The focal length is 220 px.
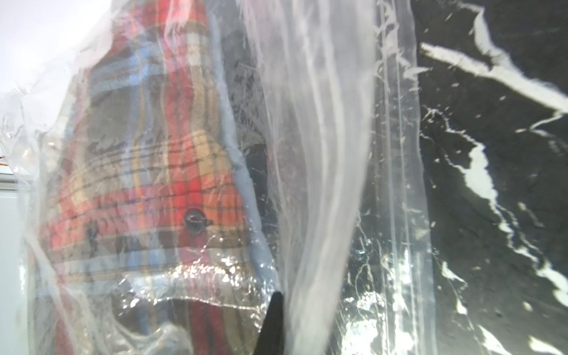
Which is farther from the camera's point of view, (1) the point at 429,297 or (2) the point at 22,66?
(2) the point at 22,66

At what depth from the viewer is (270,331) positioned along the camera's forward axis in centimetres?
7.2

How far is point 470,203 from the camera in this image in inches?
4.67

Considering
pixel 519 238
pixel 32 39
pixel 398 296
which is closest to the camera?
pixel 519 238

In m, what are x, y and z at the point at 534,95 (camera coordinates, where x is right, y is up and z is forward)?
(0.124, 0.038, 0.110)

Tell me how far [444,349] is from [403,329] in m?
0.02

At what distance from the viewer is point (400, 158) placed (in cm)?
13.8

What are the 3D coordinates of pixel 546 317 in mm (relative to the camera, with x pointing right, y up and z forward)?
(121, -60, 101)

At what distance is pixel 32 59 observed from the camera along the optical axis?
30.7 cm

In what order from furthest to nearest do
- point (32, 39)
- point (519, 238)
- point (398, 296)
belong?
point (32, 39), point (398, 296), point (519, 238)

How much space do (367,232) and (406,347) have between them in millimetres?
62

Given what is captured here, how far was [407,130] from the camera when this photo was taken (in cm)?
13.7

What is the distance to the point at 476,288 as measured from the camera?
0.11m

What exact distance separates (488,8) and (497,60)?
2.9 centimetres

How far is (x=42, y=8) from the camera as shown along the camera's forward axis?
0.28 m

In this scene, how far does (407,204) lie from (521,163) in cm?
5.5

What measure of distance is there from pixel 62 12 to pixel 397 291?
462 mm

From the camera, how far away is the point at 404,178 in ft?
0.45

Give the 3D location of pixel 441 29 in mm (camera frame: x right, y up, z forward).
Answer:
(94, 82, 132)

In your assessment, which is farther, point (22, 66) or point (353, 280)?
point (22, 66)

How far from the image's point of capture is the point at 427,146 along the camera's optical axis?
13.1 centimetres

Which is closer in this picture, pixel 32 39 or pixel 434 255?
pixel 434 255

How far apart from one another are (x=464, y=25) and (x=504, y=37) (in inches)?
0.82
